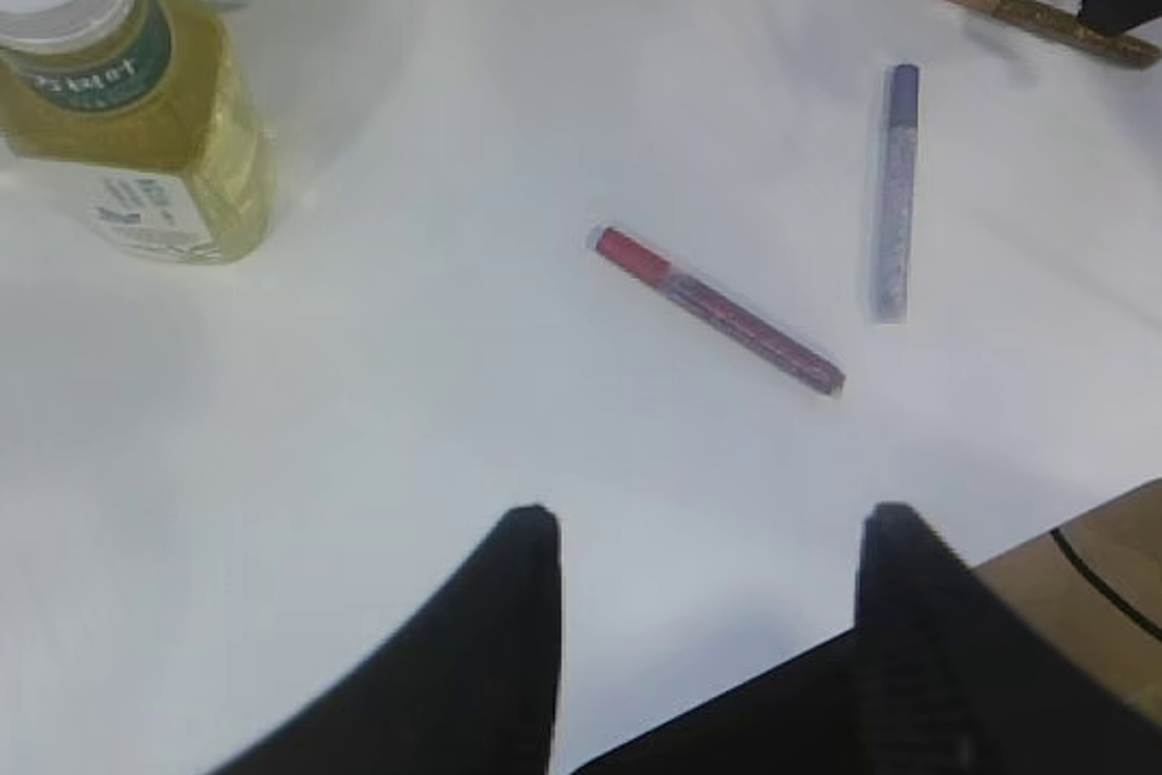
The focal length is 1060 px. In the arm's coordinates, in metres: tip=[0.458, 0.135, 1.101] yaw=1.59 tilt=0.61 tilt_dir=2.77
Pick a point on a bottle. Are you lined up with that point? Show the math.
Bottle: at (122, 91)
Spot straight below the gripper: (491, 520)
Offset right in the picture ≈ -0.114 m
Offset up in the picture ≈ 0.117 m
Picture right, in the arm's axes = (cos(yaw), sin(yaw)) = (cos(1.59), sin(1.59)) = (-0.019, 1.000)
Picture up, in the arm's axes = (-sin(yaw), cos(yaw)) = (-1.000, -0.019)
Move = offset right · picture right + offset up · picture up = -0.114 · (-0.019, 1.000) + 0.117 · (-1.000, -0.019) = (-0.115, -0.116) m
Goal = tip + move = (0.458, 0.135) + (-0.115, -0.116) = (0.343, 0.019) m
Distance to move = √((-0.115)² + (-0.116)²) = 0.163 m
Lined up (within 0.02 m)? 0.163 ≥ 0.02, so no
